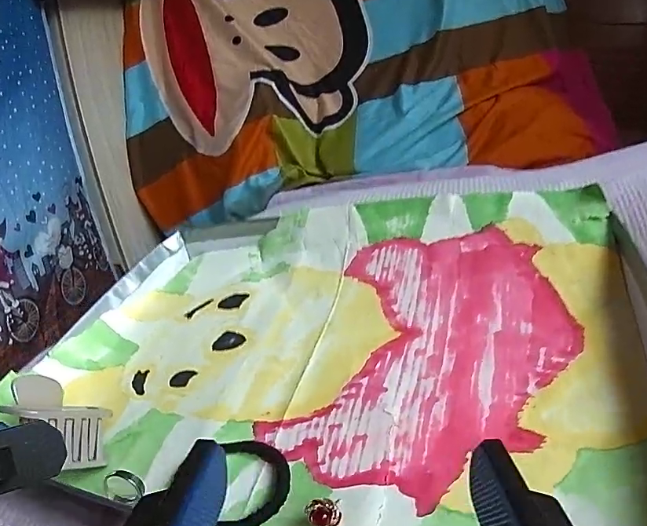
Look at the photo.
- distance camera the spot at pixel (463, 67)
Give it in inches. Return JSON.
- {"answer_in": 46.3}
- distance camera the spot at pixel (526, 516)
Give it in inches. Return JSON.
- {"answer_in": 2.9}
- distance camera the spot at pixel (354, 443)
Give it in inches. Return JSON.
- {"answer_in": 8.2}
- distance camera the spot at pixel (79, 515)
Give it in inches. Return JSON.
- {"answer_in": 7.6}
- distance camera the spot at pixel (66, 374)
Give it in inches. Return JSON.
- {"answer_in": 11.1}
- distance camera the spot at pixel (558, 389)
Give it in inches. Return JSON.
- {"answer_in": 8.1}
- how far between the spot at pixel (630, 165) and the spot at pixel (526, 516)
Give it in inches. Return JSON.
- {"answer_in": 14.8}
